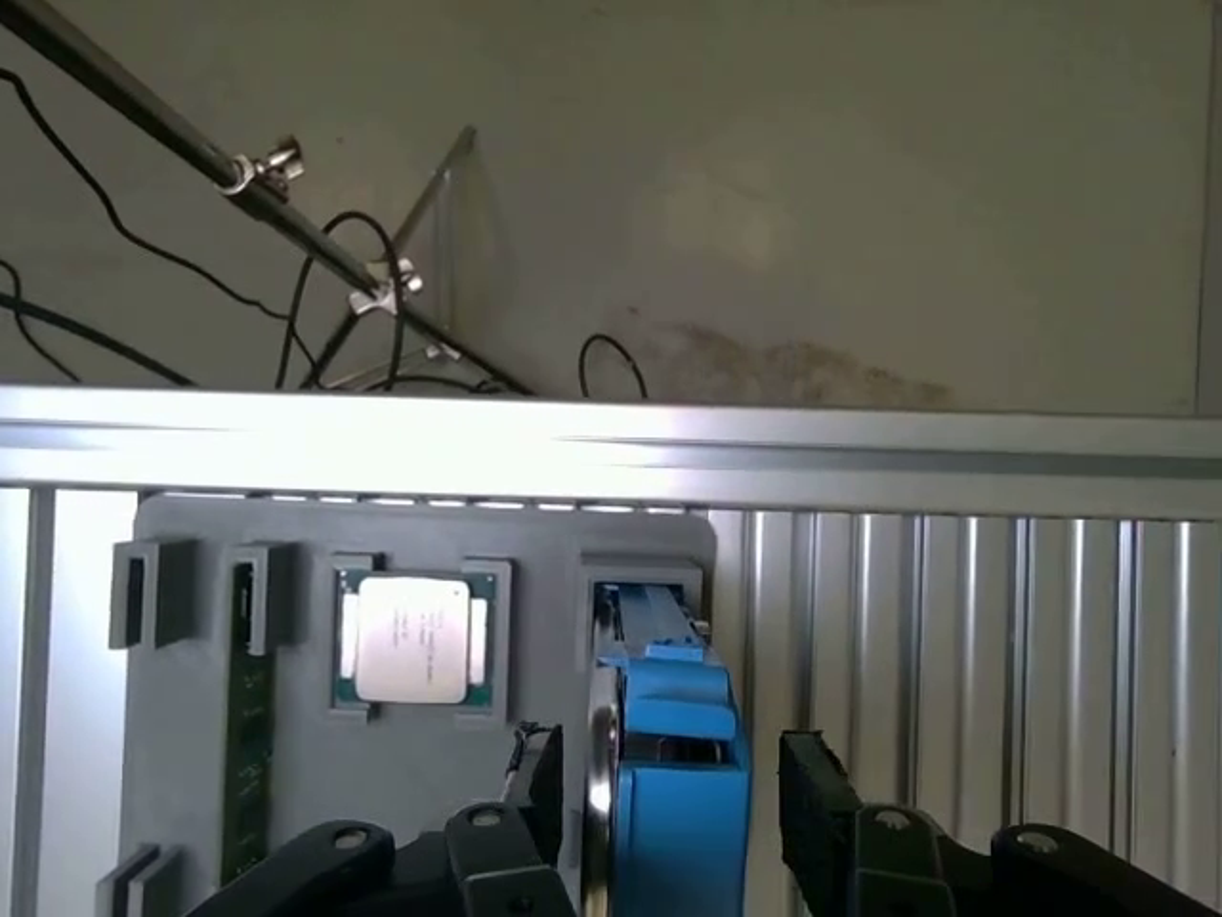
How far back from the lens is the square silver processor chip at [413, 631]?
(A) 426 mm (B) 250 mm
B
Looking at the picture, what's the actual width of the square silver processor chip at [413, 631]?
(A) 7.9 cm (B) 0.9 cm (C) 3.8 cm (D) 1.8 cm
C
